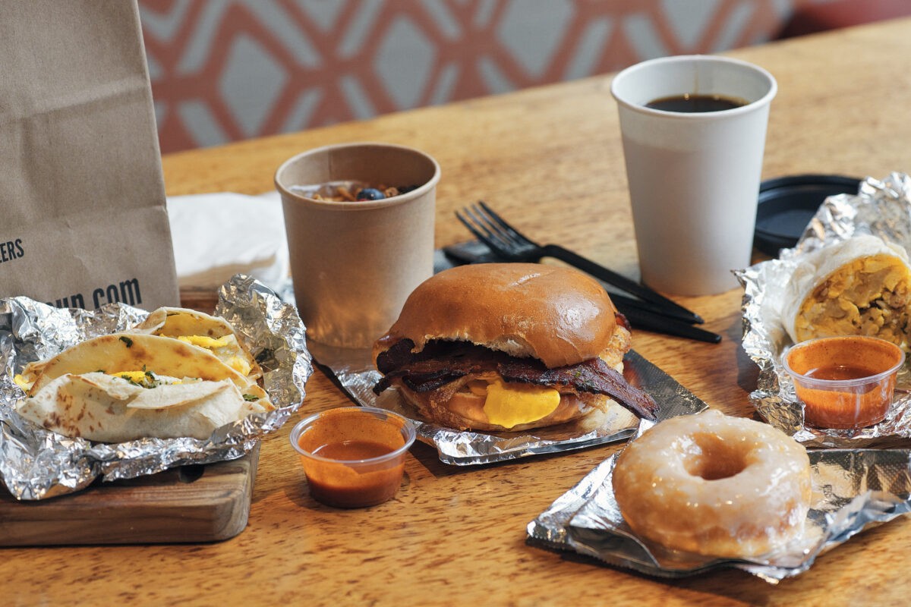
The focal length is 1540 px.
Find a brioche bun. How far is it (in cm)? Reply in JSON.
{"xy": [510, 312], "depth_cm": 70.0}
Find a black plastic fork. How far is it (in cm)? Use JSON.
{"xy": [536, 252], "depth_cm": 85.4}
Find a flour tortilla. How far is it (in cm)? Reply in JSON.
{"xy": [133, 404], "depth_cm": 64.5}
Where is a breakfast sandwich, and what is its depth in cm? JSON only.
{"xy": [507, 347], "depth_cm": 70.0}
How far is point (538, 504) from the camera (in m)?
0.659
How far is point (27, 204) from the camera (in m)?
0.705
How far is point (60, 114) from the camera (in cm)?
69.7
